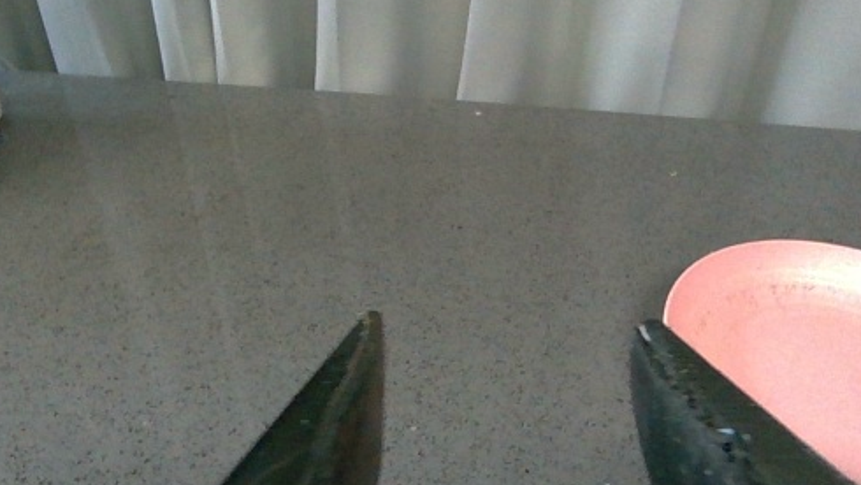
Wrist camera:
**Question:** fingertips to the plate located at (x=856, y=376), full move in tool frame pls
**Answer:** Right 238 mm, down 231 mm, forward 224 mm

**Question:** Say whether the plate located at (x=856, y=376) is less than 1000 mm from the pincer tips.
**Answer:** Yes

